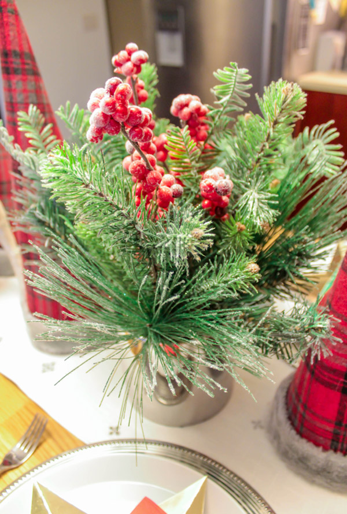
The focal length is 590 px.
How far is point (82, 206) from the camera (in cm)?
55.7
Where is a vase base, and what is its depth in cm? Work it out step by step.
Position in the image: (189, 406)
Endpoints: (146, 418), (231, 393)
Size in pixels = √((231 - 146)² + (418 - 393)²) = 89 px
True size ≈ 10.7 cm
Distance from the camera = focal length × true size / size in pixels = 590 × 10.7 / 89 = 70.9 cm
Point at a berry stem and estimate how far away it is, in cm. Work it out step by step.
Position in the image: (136, 146)
Endpoints: (120, 123), (152, 169)
Size in pixels = √((152 - 120)² + (169 - 123)²) = 56 px
True size ≈ 5.0 cm
Distance from the camera = focal length × true size / size in pixels = 590 × 5.0 / 56 = 52.7 cm
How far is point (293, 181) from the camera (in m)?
0.658
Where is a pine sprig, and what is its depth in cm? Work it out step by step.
Position in the image: (228, 95)
Endpoints: (209, 136), (237, 65)
Size in pixels = √((237 - 209)² + (136 - 65)²) = 76 px
True size ≈ 8.2 cm
Distance from the camera = focal length × true size / size in pixels = 590 × 8.2 / 76 = 63.7 cm
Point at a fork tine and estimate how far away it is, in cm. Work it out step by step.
Position in the image: (36, 439)
Endpoints: (27, 458), (46, 418)
Size in pixels = √((46 - 27)² + (458 - 418)²) = 44 px
True size ≈ 5.3 cm
Distance from the camera = focal length × true size / size in pixels = 590 × 5.3 / 44 = 71.1 cm
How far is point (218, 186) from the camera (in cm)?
56.4
